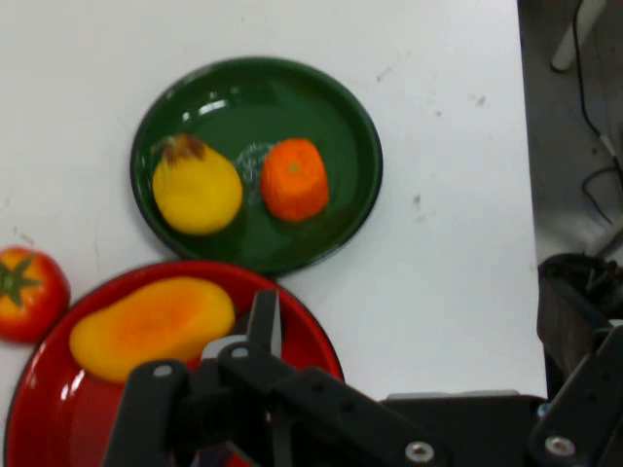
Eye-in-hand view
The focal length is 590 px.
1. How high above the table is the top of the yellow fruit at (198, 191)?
~9.0 cm
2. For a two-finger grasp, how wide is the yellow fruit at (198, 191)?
~7.3 cm
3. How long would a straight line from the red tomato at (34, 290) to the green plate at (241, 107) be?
~25.6 cm
